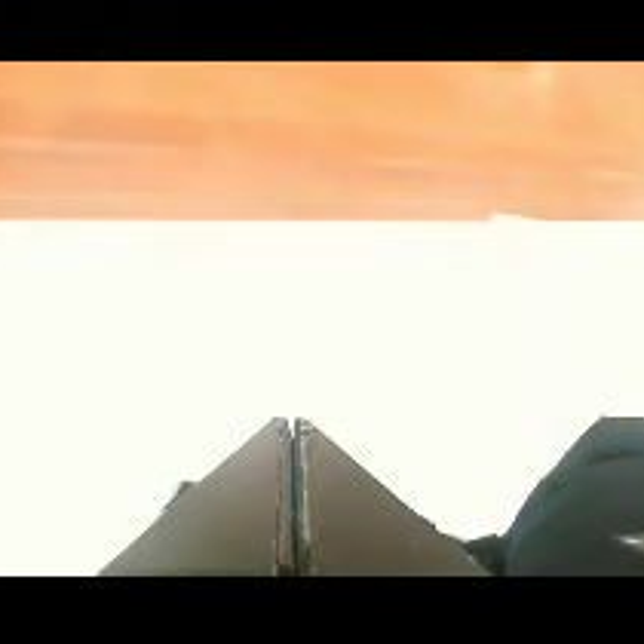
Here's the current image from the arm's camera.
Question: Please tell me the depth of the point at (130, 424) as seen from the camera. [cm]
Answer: Looks like 56.0 cm.

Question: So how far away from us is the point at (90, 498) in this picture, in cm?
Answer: Maybe 52.3 cm.

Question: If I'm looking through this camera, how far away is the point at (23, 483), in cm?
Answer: Around 50.3 cm.

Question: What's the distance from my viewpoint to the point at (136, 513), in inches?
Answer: About 21.1 in.

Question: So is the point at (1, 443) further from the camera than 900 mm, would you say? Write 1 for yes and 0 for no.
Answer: 0

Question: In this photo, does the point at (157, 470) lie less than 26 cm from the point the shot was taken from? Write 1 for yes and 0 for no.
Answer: 0

